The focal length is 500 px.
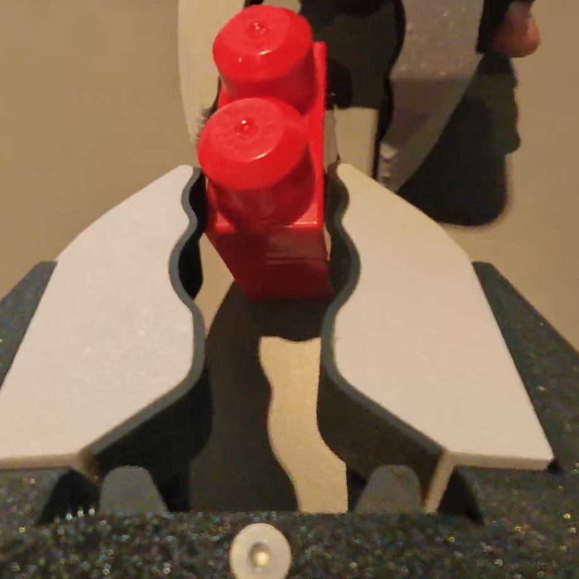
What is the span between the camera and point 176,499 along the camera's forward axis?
16.1 centimetres

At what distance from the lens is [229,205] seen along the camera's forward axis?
11.9cm

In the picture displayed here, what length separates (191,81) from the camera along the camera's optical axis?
15.7 cm

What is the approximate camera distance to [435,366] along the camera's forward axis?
0.077 meters

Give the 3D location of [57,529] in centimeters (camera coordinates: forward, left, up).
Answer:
(5.4, 2.4, -2.4)

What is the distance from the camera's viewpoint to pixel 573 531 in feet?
0.200

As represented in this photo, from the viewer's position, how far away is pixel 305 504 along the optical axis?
15.6 cm

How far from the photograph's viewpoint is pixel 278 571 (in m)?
0.055

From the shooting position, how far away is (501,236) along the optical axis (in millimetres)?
175

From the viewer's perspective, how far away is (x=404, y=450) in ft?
0.226

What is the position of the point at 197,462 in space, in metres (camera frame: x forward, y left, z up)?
(0.164, 0.029, -0.051)

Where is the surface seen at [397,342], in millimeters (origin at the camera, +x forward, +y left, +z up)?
(80, -16, -7)
